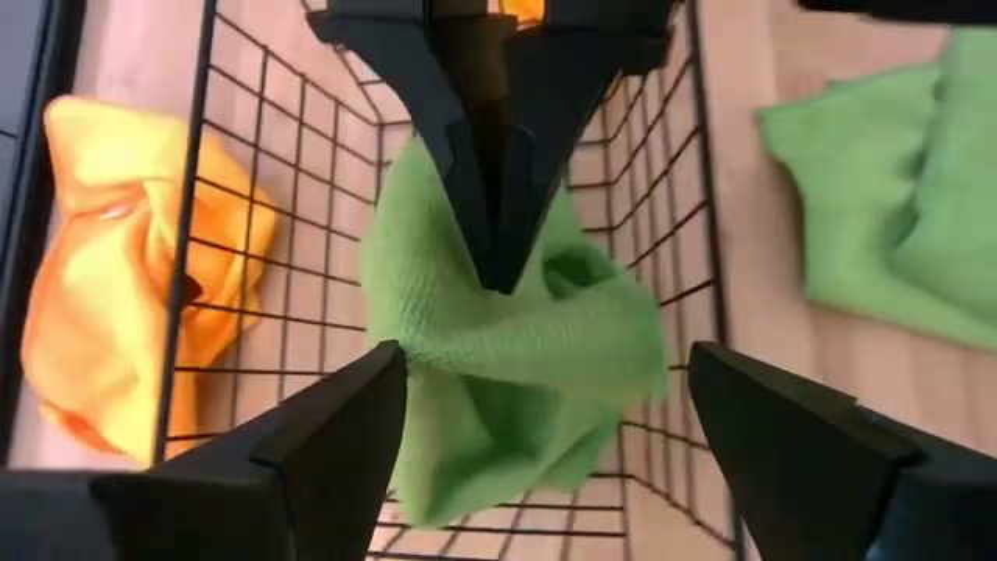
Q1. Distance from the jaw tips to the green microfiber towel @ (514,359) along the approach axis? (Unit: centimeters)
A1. 1.4 centimetres.

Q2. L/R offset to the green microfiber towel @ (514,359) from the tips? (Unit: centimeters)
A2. Left: 0.7 centimetres.

